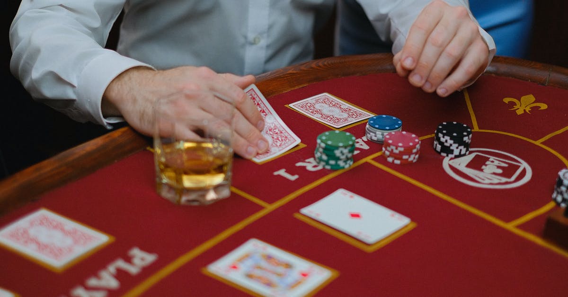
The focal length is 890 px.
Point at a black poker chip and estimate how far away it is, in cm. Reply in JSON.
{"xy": [452, 139], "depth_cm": 90.7}
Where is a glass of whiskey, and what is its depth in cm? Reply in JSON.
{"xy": [193, 147], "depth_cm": 84.5}
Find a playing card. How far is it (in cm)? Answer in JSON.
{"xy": [269, 270], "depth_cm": 72.7}
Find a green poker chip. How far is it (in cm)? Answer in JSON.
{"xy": [335, 139], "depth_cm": 88.4}
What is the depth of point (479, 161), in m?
0.916
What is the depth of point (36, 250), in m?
0.732
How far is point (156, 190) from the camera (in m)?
0.820
